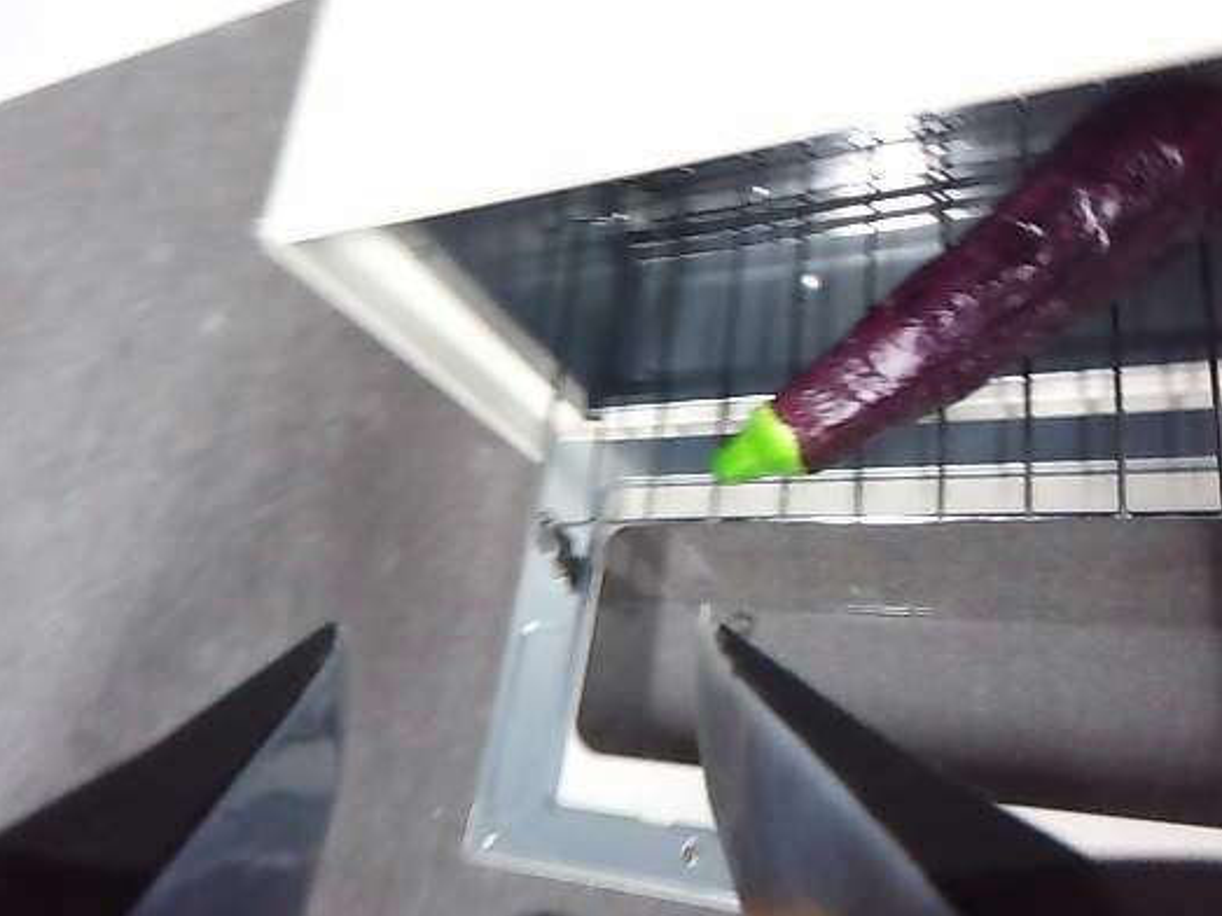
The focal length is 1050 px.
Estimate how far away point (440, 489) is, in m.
0.500
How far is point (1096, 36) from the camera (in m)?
0.200
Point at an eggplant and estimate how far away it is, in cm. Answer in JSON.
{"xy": [1132, 185], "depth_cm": 27.0}
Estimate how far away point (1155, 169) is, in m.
0.269
